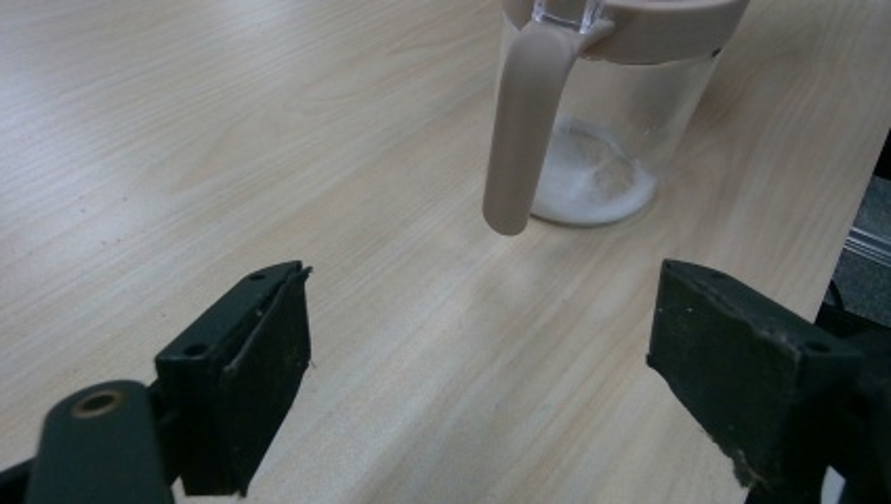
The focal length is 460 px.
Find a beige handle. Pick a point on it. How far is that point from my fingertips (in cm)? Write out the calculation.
Where the fingertips would meet: pixel (484, 282), depth ≈ 11.4 cm
Beige handle: pixel (545, 47), depth ≈ 12.2 cm
Forward = object depth - fingertip depth = 12.2 - 11.4 = 0.8 cm
Right of the fingertips ≈ 1.7 cm
Down from the fingertips ≈ -6.3 cm
Straight-line distance = sqrt(forward^2 + right^2 + down^2) = sqrt(0.8^2 + 1.7^2 + (-6.3)^2) = 6.6 cm
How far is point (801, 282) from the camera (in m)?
0.183
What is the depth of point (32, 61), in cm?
28.4
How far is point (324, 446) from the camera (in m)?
0.139
